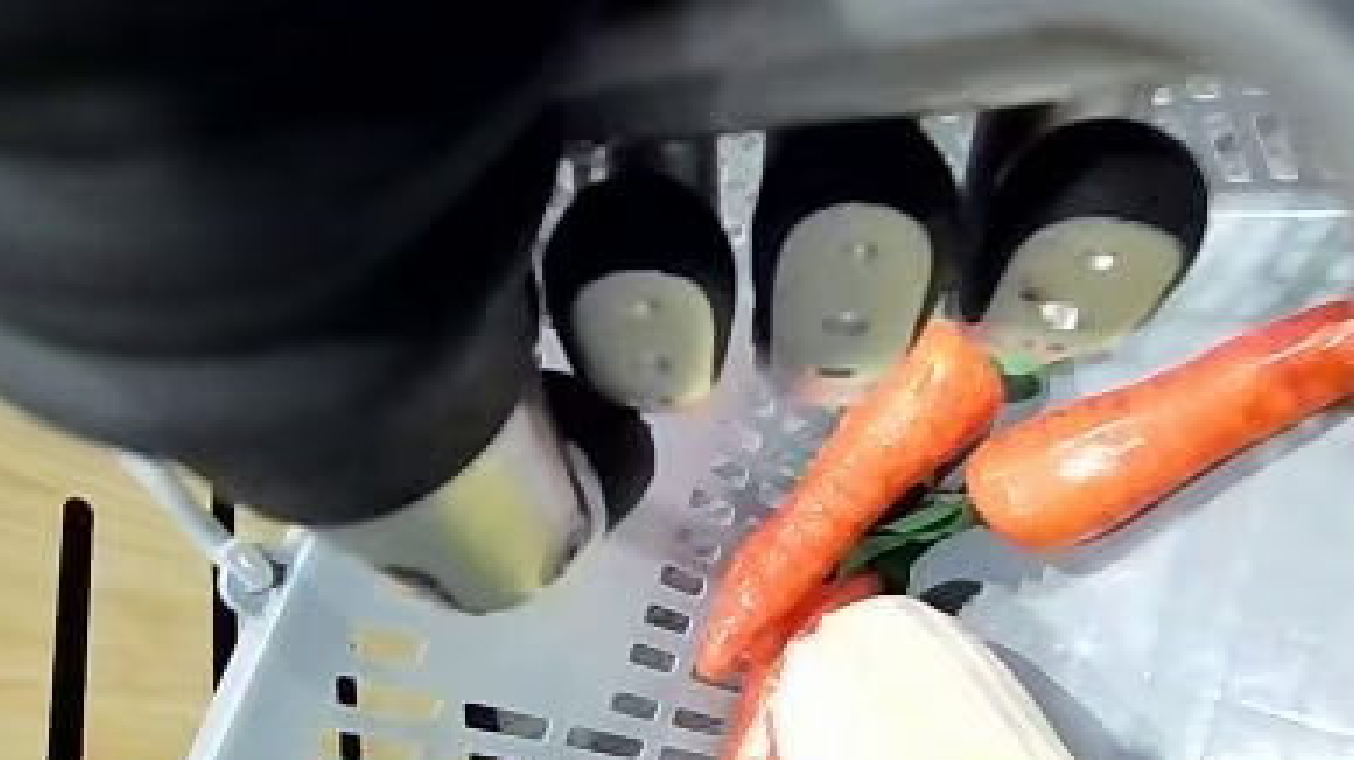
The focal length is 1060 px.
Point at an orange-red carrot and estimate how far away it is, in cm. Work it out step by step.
Location: (1079, 471)
Edge pixels: (1154, 376), (1192, 474)
Size in pixels = √((1192 − 1154)² + (474 − 376)²) = 105 px
Physical size ≈ 2.9 cm
Distance = focal length × physical size ÷ size in pixels = 1060 × 2.9 ÷ 105 = 29.3 cm
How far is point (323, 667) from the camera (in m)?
0.284
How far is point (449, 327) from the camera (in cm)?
6.7
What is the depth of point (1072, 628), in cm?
31.4
